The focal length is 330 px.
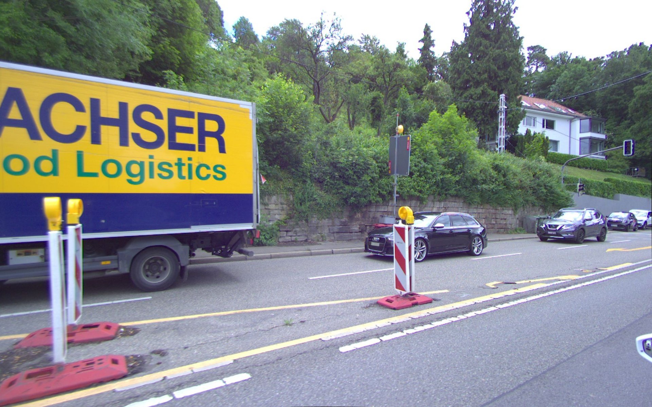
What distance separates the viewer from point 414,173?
15.9 metres

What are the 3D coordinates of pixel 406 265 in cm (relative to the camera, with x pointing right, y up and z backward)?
(125, -91, -534)

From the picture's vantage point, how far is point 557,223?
654 inches

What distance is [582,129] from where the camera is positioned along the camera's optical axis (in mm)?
50273

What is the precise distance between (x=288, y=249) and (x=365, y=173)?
4665 mm

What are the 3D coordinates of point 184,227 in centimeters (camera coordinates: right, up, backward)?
(-263, -37, -611)

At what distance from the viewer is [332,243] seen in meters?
12.1

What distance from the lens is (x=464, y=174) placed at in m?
17.8

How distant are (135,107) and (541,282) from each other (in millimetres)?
8391

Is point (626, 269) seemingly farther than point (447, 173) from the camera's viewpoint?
No

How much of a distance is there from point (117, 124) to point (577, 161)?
54896 mm

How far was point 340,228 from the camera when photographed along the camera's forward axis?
1379 centimetres

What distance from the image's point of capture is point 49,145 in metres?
4.99

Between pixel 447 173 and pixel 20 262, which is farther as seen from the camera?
pixel 447 173

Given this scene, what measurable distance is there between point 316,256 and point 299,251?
2.34ft

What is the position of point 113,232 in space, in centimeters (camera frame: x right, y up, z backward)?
(-350, -42, -545)

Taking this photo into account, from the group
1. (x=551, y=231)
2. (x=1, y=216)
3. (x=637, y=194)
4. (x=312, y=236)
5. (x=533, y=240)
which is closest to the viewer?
(x=1, y=216)

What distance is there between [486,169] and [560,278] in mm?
13002

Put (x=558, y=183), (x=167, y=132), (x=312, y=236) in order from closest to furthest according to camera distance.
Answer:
(x=167, y=132), (x=312, y=236), (x=558, y=183)

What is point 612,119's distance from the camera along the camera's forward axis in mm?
60285

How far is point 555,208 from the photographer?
24.7m

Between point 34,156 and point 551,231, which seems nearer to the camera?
point 34,156

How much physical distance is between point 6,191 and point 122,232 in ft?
5.05
